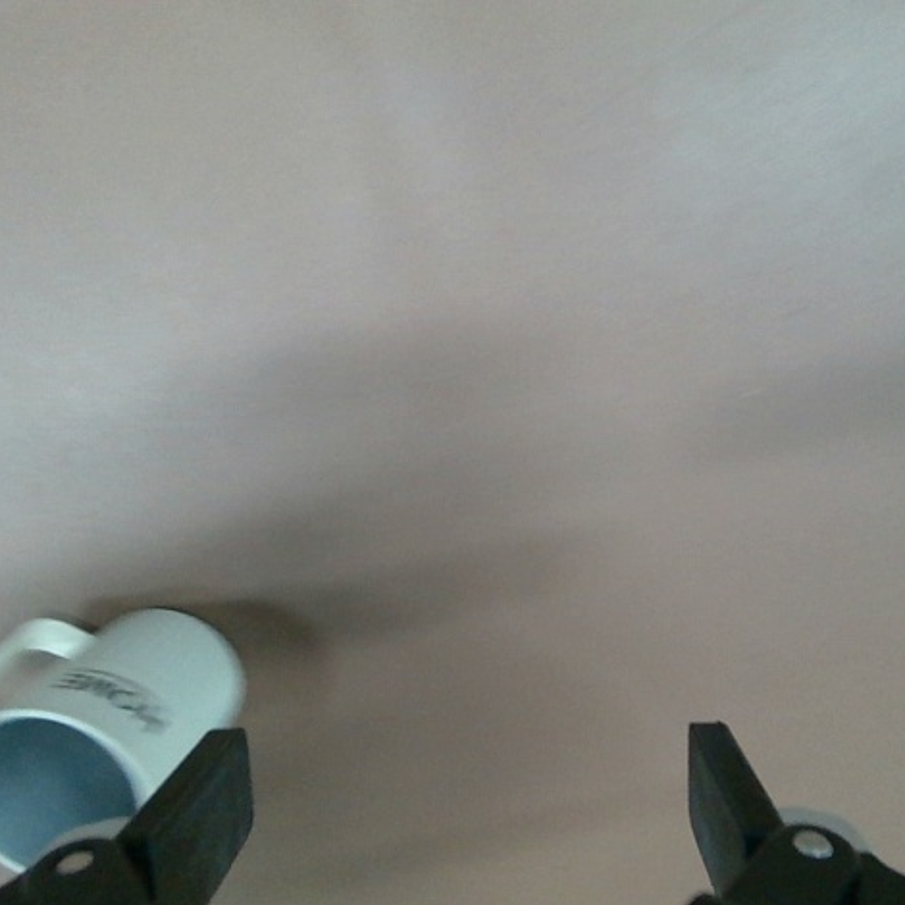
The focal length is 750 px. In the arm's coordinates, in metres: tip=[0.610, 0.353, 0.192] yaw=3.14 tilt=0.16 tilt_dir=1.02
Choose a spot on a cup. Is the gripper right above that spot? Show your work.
Cup: pixel (66, 742)
Going straight down, the gripper lands at: (531, 485)
Offset right in the picture ~ -0.185 m
Offset up in the picture ~ -0.083 m
Picture right, in the arm's axes = (cos(yaw), sin(yaw)) = (cos(3.14), sin(3.14)) = (-1.000, 0.002)
Picture up, in the arm's axes = (-sin(yaw), cos(yaw)) = (-0.002, -1.000)
Move = offset right * picture right + offset up * picture up = -0.185 * (-1.000, 0.002) + (-0.083) * (-0.002, -1.000) = (0.185, 0.083) m
Target = tip + move = (0.610, 0.353) + (0.185, 0.083) = (0.795, 0.436) m
Distance to move = sqrt(0.185**2 + 0.083**2) = 0.203 m
Lined up (within 0.02 m)? 0.203 >= 0.02, so no
